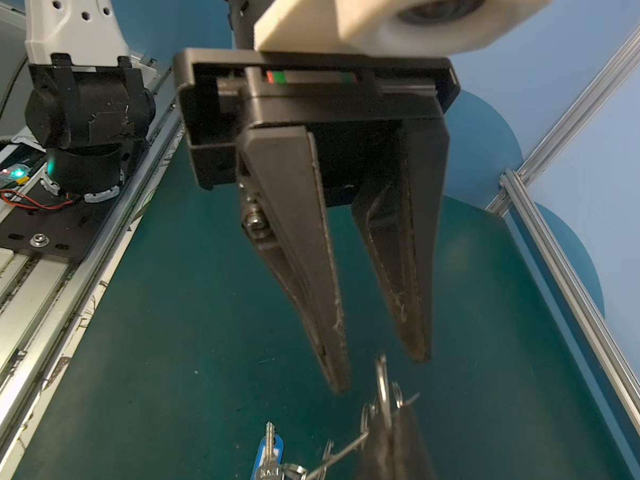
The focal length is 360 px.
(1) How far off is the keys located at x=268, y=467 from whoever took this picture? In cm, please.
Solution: The camera is 33.9 cm from the keys located at x=268, y=467.
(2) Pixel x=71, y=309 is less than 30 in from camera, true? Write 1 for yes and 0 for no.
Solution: 1
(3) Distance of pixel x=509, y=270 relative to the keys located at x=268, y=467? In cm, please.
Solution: 57.4 cm
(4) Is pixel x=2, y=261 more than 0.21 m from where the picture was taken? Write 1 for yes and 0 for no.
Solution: 1
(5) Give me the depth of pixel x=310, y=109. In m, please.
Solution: That's 0.110 m.
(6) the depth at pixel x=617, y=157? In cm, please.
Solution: Maybe 59.2 cm.
